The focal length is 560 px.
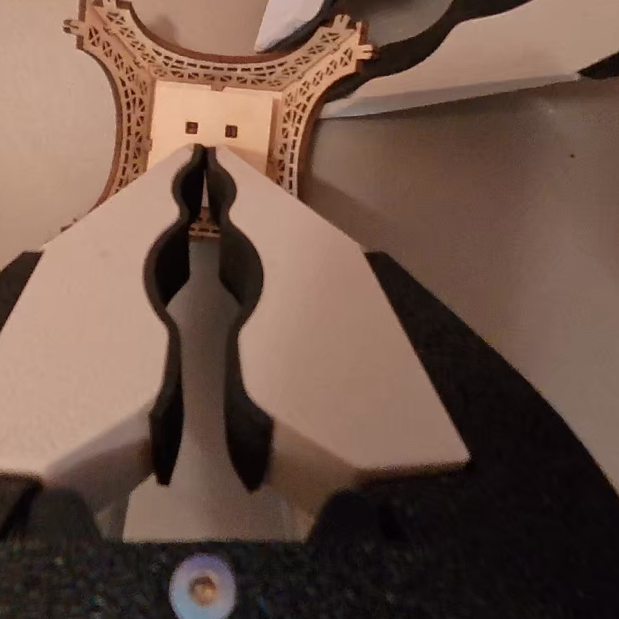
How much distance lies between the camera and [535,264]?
18.3cm

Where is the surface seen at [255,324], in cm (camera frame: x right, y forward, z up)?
(-0.9, 8.5, -0.1)

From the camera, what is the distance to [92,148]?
15.1cm

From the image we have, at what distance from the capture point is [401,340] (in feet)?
0.283

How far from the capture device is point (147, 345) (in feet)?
0.258

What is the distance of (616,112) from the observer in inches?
6.73

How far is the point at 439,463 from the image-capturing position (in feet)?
0.239

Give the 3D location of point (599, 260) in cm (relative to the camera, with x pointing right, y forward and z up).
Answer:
(8.4, 18.5, 1.8)

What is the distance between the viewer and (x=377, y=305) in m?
0.091

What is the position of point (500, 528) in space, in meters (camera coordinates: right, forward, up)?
(0.019, 0.069, -0.022)

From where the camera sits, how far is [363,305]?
91 millimetres

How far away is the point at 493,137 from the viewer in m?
0.168
